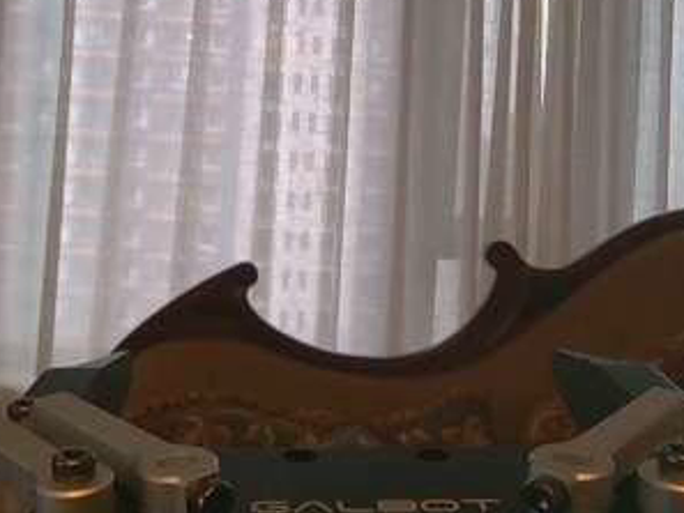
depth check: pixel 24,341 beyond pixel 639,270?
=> Yes.
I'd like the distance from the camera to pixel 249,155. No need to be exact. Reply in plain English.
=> Pixel 249,155 has a depth from the camera of 8 feet.
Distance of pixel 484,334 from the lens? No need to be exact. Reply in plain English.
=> The camera depth at pixel 484,334 is 7 feet.
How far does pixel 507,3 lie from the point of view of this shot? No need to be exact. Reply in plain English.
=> Pixel 507,3 sits 8 feet from the camera.
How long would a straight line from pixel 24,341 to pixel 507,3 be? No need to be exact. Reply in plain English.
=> From pixel 24,341 to pixel 507,3 it is 5 feet.
